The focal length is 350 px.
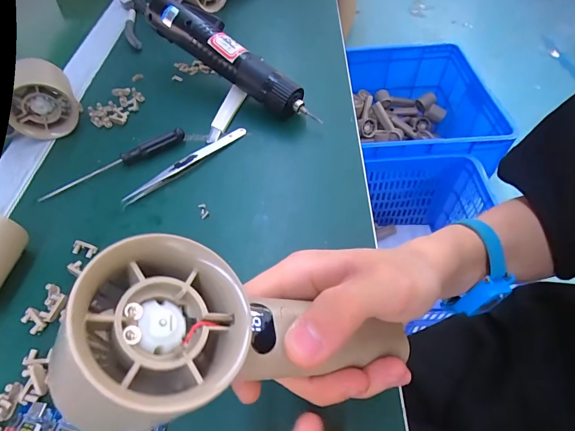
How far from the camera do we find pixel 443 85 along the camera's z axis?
121.7 centimetres

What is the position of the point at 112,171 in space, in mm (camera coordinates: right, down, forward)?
(-158, -39, 314)

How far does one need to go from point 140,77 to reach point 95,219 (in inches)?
7.87

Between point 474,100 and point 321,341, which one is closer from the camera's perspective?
point 321,341

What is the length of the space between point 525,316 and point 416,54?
41.63 inches

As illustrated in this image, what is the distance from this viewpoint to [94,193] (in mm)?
302

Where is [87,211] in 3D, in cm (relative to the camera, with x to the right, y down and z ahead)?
(-16.8, -0.3, 29.1)

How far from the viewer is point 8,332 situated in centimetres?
23.0

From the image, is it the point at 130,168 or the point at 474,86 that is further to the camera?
the point at 474,86

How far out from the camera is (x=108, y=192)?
0.302 meters

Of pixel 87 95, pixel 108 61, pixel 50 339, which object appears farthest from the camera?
pixel 108 61

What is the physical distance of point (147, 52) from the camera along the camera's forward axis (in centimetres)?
43.6

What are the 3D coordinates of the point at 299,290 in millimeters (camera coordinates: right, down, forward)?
(6, 37, 171)

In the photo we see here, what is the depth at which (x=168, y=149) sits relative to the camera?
326 mm

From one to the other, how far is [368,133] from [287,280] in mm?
998

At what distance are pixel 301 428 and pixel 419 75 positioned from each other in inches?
50.34

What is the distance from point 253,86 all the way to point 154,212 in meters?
0.158

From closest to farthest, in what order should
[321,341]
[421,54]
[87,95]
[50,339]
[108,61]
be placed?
[321,341] < [50,339] < [87,95] < [108,61] < [421,54]

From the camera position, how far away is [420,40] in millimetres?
2296

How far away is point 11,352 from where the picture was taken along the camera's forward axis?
22.0cm

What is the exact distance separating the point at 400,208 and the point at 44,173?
2.985 feet

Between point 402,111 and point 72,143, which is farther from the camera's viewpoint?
point 402,111

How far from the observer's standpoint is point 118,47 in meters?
0.437
